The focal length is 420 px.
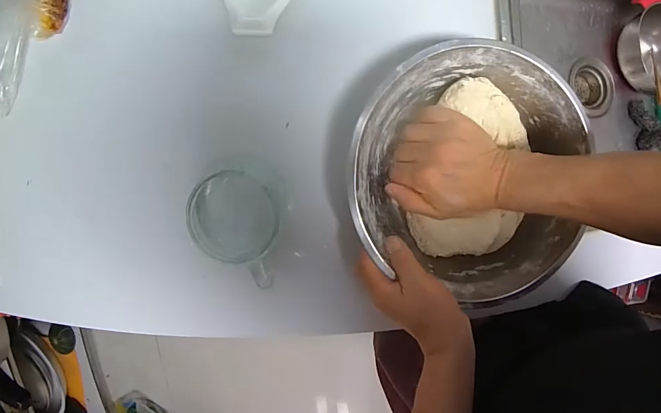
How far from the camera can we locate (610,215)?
270 mm

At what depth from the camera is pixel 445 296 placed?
34.3 centimetres

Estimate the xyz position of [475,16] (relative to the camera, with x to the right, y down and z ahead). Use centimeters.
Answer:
(16.2, -21.8, 42.0)

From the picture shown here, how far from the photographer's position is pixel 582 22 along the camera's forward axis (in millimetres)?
625

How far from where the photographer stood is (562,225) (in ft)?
1.265

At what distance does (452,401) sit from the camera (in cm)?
32.3

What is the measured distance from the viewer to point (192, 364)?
131.8cm

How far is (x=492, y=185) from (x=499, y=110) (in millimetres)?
89

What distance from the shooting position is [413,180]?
1.191ft

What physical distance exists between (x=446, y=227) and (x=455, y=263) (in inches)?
2.00

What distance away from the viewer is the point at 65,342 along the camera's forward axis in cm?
107.5

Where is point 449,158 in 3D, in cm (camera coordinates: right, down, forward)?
(10.2, -4.0, 34.5)

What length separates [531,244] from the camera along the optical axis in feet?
1.330

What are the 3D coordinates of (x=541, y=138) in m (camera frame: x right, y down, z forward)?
(0.230, -0.071, 0.409)
